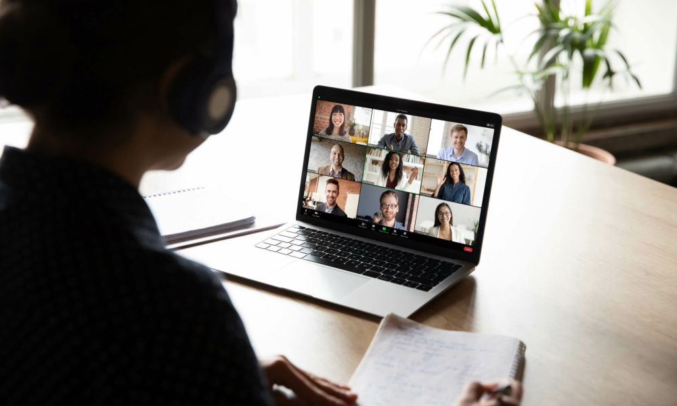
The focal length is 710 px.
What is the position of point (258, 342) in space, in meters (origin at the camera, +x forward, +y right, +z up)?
(0.93, -0.10, -0.18)

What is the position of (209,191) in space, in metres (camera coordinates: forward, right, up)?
(1.42, -0.26, 0.02)

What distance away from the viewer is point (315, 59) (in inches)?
124

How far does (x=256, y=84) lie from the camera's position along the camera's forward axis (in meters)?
3.14

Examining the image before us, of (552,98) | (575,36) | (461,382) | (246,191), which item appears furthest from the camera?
(552,98)

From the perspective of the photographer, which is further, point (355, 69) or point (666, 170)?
point (666, 170)

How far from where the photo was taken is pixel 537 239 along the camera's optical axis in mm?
1237

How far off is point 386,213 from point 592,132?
2954 millimetres

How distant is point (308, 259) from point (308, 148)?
0.22 m

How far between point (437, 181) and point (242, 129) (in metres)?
0.86

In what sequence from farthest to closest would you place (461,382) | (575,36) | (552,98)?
1. (552,98)
2. (575,36)
3. (461,382)

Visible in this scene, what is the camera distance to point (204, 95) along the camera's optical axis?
0.68 meters

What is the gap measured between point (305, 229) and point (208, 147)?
58cm

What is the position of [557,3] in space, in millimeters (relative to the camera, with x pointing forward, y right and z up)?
(3449, 1071, 975)

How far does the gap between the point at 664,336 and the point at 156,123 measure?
721 millimetres

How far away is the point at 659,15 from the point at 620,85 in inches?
16.9

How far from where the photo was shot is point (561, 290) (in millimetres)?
1061

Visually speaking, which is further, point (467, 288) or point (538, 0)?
point (538, 0)

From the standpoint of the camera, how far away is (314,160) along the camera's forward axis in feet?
4.08

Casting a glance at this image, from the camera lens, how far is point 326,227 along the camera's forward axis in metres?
1.23

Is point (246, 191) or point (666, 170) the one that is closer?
point (246, 191)

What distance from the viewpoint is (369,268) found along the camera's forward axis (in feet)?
3.61

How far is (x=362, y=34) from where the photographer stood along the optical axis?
119 inches
